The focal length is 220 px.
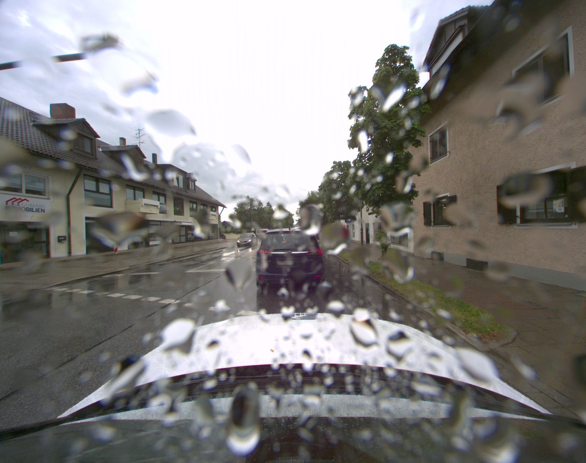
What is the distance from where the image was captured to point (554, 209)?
524 cm

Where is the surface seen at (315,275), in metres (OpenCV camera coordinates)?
(0.43, 1.07, 5.23)

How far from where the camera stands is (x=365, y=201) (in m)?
7.76

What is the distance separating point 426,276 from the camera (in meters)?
6.74

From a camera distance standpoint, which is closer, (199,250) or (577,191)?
(577,191)

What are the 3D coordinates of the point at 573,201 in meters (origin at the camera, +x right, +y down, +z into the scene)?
(5.85, -0.61, 4.64)

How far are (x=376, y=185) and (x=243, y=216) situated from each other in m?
51.4

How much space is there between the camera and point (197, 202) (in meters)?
31.1

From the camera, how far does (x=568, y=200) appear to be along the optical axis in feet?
15.7

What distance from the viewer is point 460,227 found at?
27.3ft

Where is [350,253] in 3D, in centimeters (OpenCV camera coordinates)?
(348, 148, 1437)

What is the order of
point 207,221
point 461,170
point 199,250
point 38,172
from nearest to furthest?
point 461,170, point 38,172, point 199,250, point 207,221

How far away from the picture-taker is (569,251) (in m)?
4.86

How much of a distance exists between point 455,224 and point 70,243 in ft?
70.3

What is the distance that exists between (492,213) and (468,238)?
53.9 inches

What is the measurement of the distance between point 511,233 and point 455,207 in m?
2.29

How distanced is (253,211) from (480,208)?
56426mm

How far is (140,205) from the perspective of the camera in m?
18.5

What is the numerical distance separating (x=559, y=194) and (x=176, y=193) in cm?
2772

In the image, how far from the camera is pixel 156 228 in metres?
22.8

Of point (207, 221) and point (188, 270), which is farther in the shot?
point (207, 221)

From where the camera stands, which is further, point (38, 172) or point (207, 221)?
point (207, 221)

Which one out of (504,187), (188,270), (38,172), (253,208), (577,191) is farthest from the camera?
(253,208)
